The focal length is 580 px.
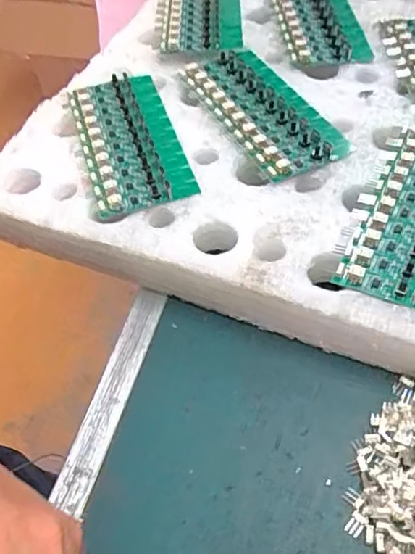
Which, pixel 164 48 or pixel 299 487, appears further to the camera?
pixel 164 48

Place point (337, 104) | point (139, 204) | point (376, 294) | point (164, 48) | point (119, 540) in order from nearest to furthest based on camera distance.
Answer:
point (119, 540) < point (376, 294) < point (139, 204) < point (337, 104) < point (164, 48)

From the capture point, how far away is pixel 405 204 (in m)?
0.34

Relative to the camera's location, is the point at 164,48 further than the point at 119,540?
Yes

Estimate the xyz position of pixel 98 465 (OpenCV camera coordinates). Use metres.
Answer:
(-0.056, 0.096, 0.288)

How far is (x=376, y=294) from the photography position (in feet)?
0.99

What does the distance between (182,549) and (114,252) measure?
0.17 metres

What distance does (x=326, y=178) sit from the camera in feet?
1.20

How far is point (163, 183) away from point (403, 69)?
0.20m

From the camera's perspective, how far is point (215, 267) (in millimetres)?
323

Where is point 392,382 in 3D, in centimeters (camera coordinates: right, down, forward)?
(10.0, 5.7, 30.6)

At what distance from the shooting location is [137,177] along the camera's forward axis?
374 mm

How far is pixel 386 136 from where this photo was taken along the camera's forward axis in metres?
0.38

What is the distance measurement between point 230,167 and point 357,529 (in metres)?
0.23

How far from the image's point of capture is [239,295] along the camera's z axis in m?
0.32

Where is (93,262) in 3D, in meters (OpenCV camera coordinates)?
(-0.071, -0.009, 0.364)

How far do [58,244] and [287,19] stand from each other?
0.26 meters

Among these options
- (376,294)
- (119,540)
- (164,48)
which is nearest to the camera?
(119,540)

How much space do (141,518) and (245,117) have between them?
0.26 meters

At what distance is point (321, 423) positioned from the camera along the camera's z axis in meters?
0.29

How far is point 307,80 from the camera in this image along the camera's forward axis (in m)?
0.43

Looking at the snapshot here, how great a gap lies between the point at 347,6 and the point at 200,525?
42.1 centimetres

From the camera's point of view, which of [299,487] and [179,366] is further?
[179,366]
